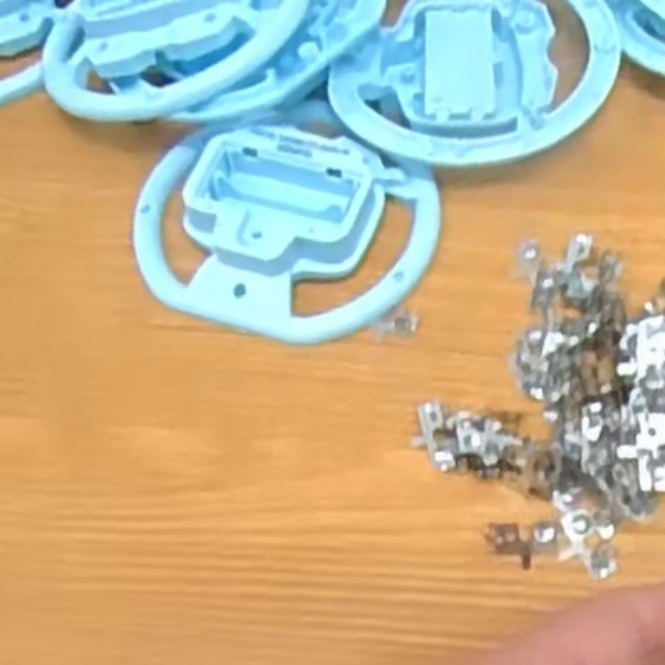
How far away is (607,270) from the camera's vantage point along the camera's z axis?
1.173 ft

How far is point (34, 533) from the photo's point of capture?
1.061 ft

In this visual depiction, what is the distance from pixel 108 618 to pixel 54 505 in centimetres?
4.2

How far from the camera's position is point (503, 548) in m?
0.31

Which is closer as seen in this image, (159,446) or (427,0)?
(159,446)

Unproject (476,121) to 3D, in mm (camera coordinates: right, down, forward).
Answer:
(50, -74, 383)

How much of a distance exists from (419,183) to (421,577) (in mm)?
142

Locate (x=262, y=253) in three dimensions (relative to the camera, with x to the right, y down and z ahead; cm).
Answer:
(-2.3, -2.5, 35.2)

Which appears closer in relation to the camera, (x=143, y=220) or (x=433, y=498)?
(x=433, y=498)

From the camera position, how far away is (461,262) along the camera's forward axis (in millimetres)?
364

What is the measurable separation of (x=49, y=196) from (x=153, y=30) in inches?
2.81

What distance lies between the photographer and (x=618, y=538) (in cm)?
30.7

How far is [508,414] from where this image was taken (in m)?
0.33

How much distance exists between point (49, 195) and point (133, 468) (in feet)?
0.41

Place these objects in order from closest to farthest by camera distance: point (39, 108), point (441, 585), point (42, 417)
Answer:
point (441, 585)
point (42, 417)
point (39, 108)

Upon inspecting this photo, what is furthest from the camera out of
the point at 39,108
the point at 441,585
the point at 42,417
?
the point at 39,108

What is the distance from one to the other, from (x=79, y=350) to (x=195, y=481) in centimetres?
6.5

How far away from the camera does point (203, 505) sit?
324 millimetres

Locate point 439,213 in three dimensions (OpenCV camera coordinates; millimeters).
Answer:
(37, -41, 375)

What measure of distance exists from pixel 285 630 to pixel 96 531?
0.07m

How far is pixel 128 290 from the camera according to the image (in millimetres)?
372

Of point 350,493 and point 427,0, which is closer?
point 350,493

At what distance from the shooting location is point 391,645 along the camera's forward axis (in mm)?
298
